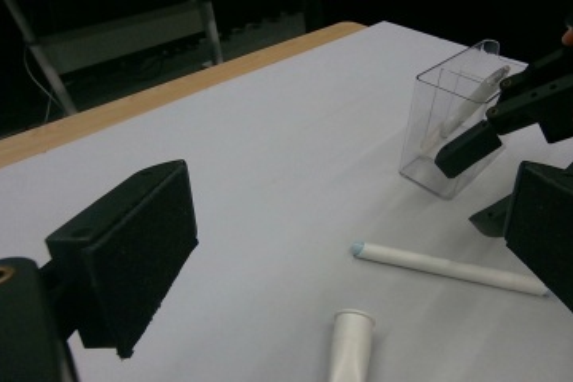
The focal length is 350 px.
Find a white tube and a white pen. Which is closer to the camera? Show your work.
White tube: pixel (354, 322), depth ~ 21.4 cm
White pen: pixel (473, 101), depth ~ 25.5 cm
Comparison: 21.4 < 25.5
Closer to the camera: white tube
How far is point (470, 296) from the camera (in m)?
0.251
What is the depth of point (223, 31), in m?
2.320
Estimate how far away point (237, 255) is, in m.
0.279
